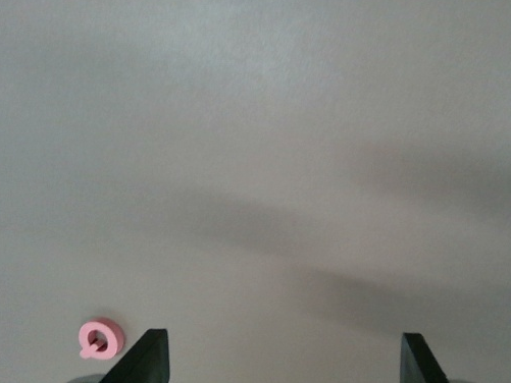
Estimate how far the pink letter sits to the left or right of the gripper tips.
It comes to 15.1 cm to the left.
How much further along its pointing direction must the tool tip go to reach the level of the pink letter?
13.6 cm in the pointing direction.
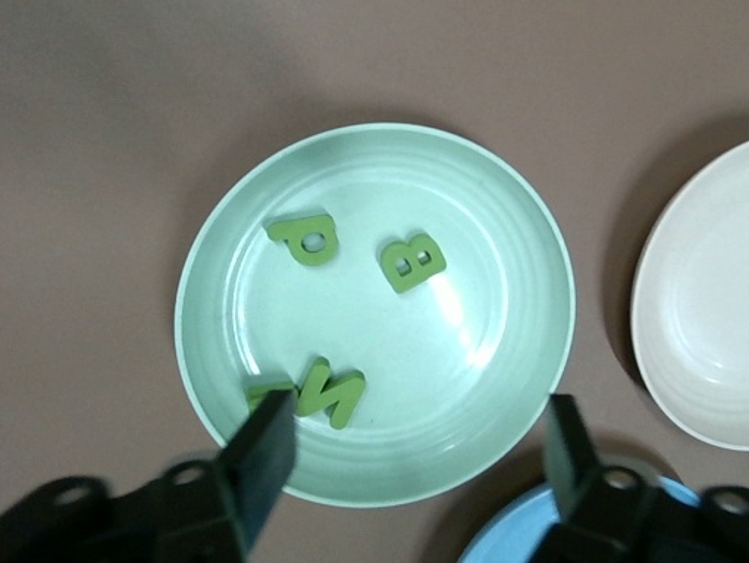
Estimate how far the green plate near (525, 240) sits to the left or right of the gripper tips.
It comes to 4.6 cm to the right.
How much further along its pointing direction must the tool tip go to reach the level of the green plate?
14.0 cm in the pointing direction.
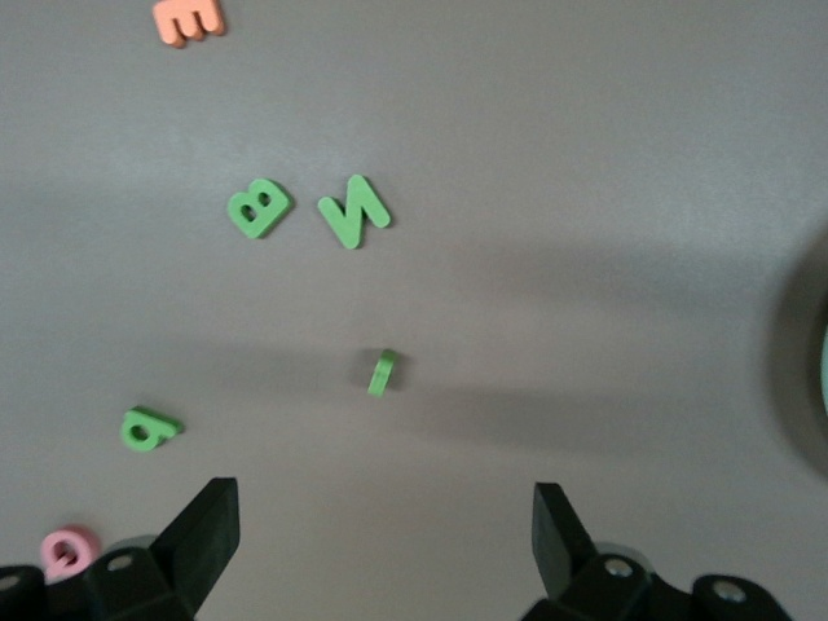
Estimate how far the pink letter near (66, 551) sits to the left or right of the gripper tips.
It comes to 22.2 cm to the left.
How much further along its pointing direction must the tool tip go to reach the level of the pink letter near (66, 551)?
15.5 cm in the pointing direction.
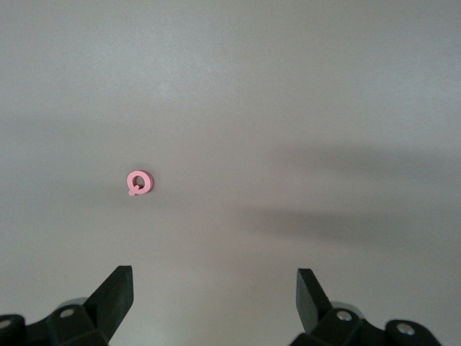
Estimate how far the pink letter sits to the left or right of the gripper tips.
It comes to 11.4 cm to the left.
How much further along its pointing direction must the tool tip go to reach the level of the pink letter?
21.1 cm in the pointing direction.
